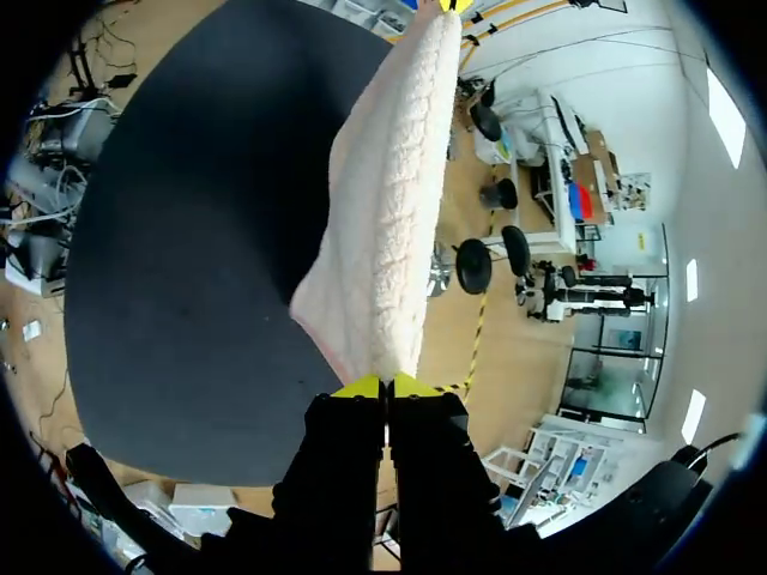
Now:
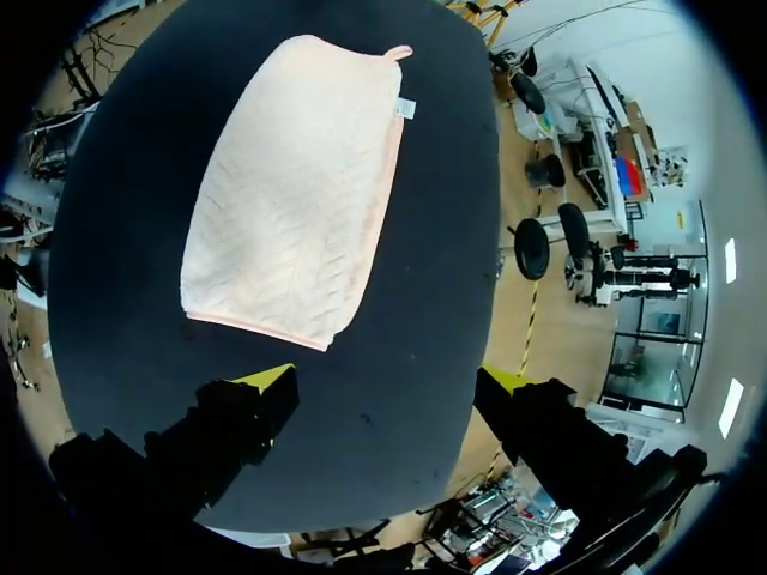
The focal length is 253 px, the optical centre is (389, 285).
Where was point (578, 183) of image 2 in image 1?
[536, 206]
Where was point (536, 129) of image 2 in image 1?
[493, 154]
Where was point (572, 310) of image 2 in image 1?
[523, 325]
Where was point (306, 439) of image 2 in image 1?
[259, 396]
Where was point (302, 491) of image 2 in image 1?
[255, 444]
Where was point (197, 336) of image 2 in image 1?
[191, 315]
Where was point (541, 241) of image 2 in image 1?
[482, 259]
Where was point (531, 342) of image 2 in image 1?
[478, 353]
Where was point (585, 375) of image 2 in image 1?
[538, 387]
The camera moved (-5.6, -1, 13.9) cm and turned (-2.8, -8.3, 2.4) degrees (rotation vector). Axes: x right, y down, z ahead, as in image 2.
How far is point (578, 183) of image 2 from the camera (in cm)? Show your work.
Match in image 1: (536, 206)
Lens distortion: too large to triangulate
Depth ≈ 182.9 cm
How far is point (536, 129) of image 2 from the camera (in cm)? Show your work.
Match in image 1: (493, 154)
Lens distortion: too large to triangulate
Depth ≈ 128.0 cm
